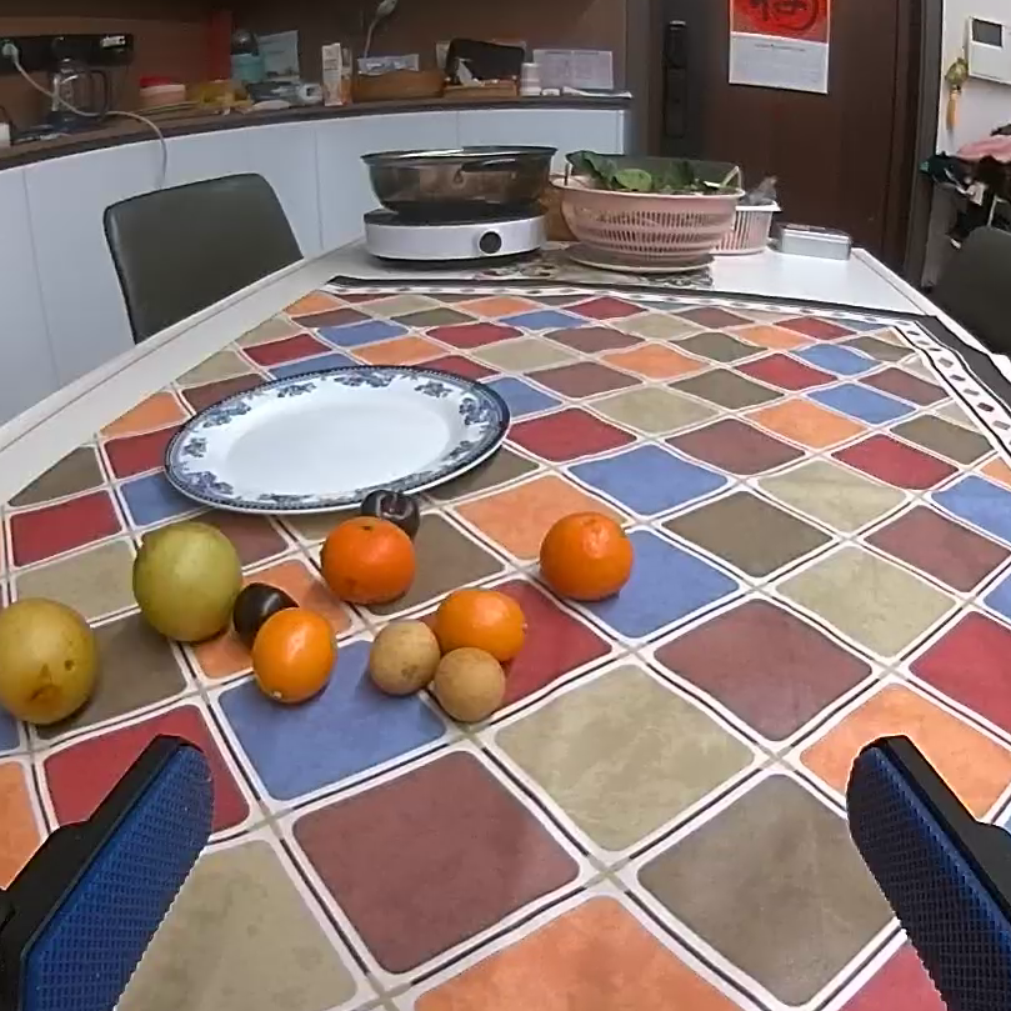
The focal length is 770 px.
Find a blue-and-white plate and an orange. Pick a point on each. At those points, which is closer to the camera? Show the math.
Blue-and-white plate: at (301, 444), depth ≈ 47.0 cm
Orange: at (585, 550), depth ≈ 31.9 cm
Compare the depths: 31.9 < 47.0
Answer: orange
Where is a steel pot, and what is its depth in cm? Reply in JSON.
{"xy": [426, 184], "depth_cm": 90.2}
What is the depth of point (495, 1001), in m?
0.175
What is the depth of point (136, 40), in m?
1.612
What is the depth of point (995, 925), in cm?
6.3
